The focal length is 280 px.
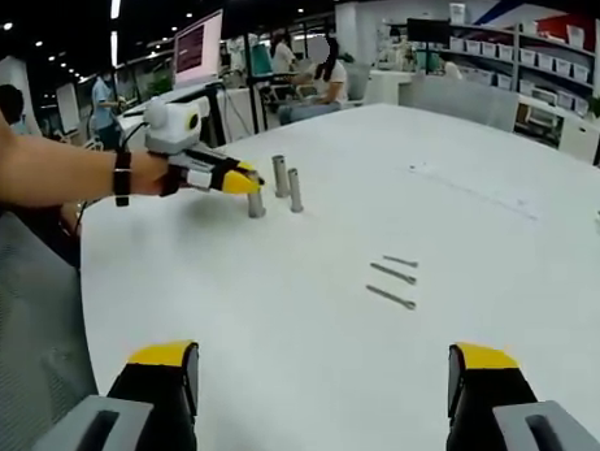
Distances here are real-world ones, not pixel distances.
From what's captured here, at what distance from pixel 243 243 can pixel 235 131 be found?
2024 mm

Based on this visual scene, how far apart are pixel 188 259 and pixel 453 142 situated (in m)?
0.68

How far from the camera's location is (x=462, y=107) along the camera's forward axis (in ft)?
2.88

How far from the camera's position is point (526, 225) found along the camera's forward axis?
0.31 meters

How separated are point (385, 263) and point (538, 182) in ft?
1.47

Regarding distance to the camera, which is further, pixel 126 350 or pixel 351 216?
pixel 351 216

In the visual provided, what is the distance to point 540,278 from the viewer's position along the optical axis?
225mm

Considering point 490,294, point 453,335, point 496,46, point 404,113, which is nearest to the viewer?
point 453,335

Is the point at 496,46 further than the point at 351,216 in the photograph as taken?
Yes

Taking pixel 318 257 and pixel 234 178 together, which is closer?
pixel 318 257

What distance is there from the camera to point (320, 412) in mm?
164

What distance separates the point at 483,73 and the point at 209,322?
5490mm

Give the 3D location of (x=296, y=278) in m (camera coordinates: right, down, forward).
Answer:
(-0.003, 0.055, 0.284)

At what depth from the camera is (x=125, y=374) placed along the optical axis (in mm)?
60

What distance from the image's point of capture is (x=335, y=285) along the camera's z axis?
270 millimetres

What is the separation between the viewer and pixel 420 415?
148 mm

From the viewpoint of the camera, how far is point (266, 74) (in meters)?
1.74

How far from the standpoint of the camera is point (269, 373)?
0.20 meters

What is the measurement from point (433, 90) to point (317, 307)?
110.2 centimetres

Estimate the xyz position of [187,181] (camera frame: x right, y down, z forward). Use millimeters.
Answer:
(-156, -61, 356)

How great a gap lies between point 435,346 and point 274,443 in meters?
0.15

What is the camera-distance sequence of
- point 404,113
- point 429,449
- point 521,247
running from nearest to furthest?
1. point 429,449
2. point 521,247
3. point 404,113

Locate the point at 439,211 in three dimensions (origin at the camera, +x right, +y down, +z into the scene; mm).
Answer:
(202, -21, 363)
